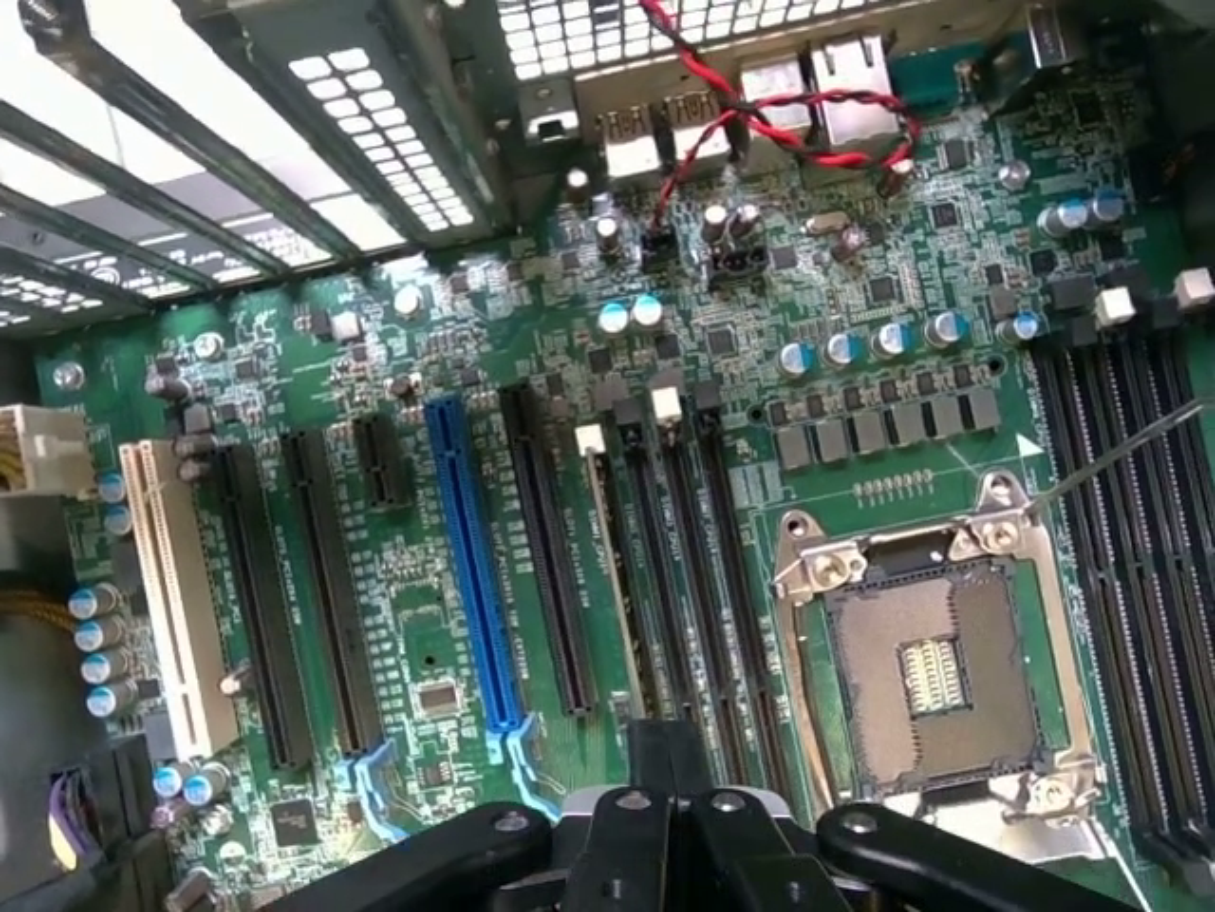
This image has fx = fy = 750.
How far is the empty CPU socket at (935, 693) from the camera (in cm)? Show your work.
Physical size ≈ 7.6 cm
Opposite edges: (903, 527), (956, 801)
Size in pixels = sqrt((956 - 903)^2 + (801 - 527)^2) = 279 px
Depth = focal length * physical size / size in pixels = 750 * 7.6 / 279 = 20.4 cm
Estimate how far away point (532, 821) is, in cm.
9.2
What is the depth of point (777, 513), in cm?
20.6
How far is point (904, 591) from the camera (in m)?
0.202
